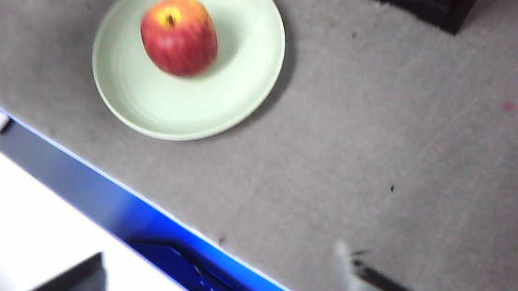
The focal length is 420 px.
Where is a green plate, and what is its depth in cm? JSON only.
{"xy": [164, 105], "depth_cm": 43.7}
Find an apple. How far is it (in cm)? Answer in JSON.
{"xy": [178, 33], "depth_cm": 38.3}
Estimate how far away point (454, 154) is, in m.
0.390
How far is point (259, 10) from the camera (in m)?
0.442
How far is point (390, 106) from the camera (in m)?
0.410
